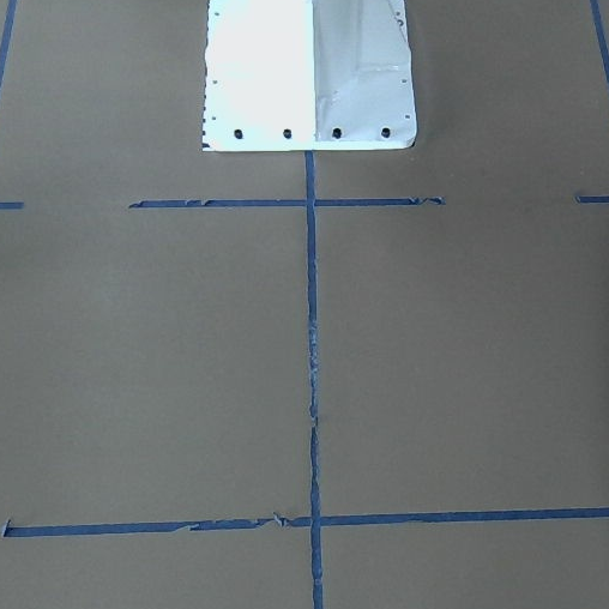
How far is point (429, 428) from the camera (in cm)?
88.0
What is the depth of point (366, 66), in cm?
106.3
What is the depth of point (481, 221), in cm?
100.0
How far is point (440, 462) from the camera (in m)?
0.870
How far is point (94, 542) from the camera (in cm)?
81.7
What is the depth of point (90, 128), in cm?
102.9
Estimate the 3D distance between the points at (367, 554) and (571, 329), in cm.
35.1
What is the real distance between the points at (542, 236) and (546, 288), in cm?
7.4
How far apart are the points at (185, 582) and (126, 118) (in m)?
0.595
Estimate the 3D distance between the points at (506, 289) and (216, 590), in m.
0.468
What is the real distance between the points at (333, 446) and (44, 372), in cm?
32.0
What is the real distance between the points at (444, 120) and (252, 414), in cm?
47.1
